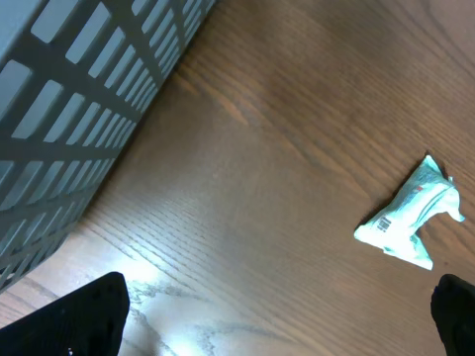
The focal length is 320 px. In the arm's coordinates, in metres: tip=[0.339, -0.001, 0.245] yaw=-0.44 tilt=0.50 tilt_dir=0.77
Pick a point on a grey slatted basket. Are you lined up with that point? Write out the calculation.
Grey slatted basket: pixel (48, 123)
Going straight down, the gripper lands at: (232, 211)
Offset right in the image ≈ -0.092 m
Offset up in the image ≈ 0.059 m
Image right, in the arm's axes = (cos(yaw), sin(yaw)) = (cos(-0.44), sin(-0.44)) = (0.905, -0.426)
Image up, in the arm's axes = (-sin(yaw), cos(yaw)) = (0.426, 0.905)
Move = offset right × image right + offset up × image up = -0.092 × (0.905, -0.426) + 0.059 × (0.426, 0.905) = (-0.058, 0.093) m
Target = tip + move = (0.339, -0.001) + (-0.058, 0.093) = (0.281, 0.092) m
Distance to move = √((-0.058)² + 0.093²) = 0.110 m
Lined up (within 0.02 m)? 0.110 ≥ 0.02, so no
